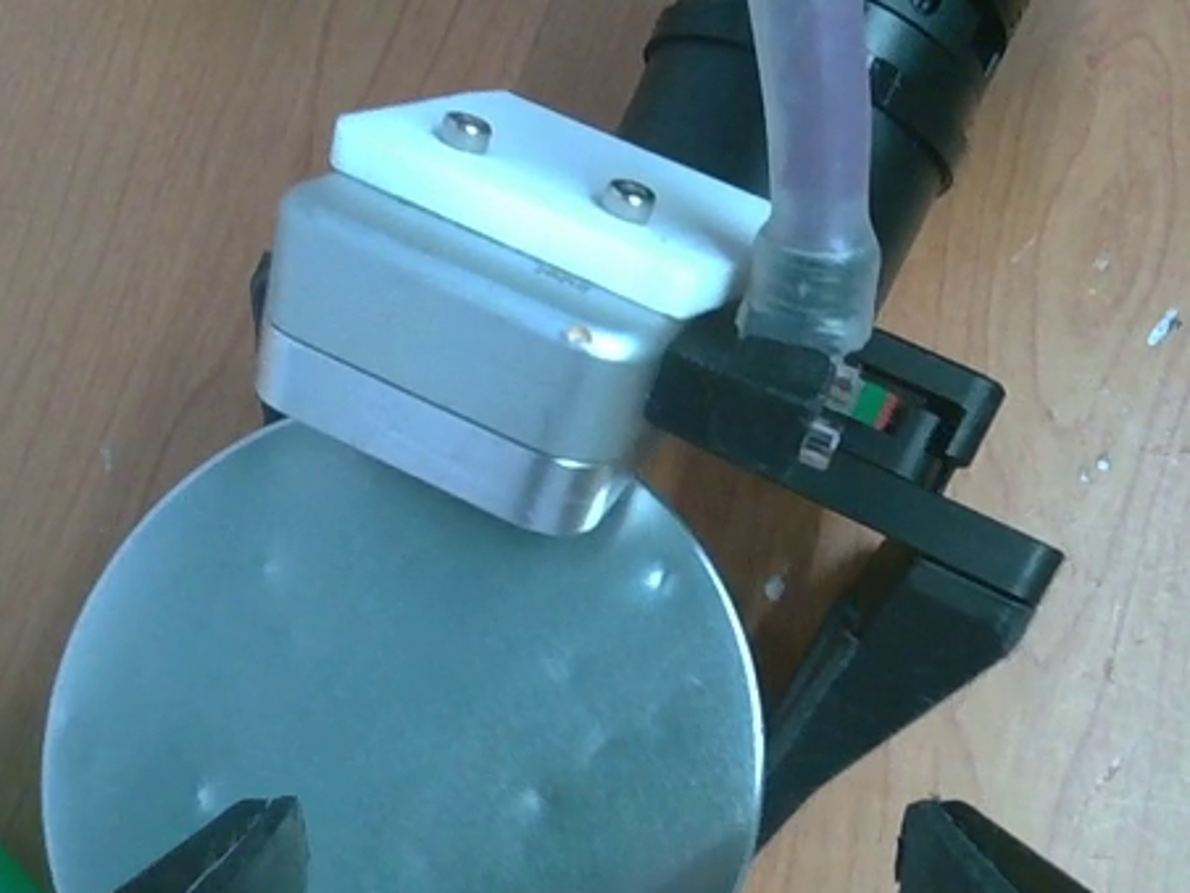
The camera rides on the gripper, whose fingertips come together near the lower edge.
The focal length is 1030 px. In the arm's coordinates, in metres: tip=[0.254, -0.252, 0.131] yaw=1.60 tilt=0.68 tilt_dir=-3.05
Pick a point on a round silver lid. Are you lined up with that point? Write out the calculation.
Round silver lid: at (506, 715)
Spot straight below the gripper: (611, 854)
Offset right in the picture ≈ -0.011 m
Offset up in the picture ≈ 0.014 m
Picture right, in the arm's axes = (cos(yaw), sin(yaw)) = (cos(1.60), sin(1.60)) = (-0.029, 1.000)
Picture up, in the arm's axes = (-sin(yaw), cos(yaw)) = (-1.000, -0.029)
Move = offset right × picture right + offset up × picture up = -0.011 × (-0.029, 1.000) + 0.014 × (-1.000, -0.029) = (-0.014, -0.011) m
Goal = tip + move = (0.254, -0.252) + (-0.014, -0.011) = (0.240, -0.263) m
Distance to move = √((-0.014)² + (-0.011)²) = 0.018 m
Lined up (within 0.02 m)? 0.018 < 0.02, so yes
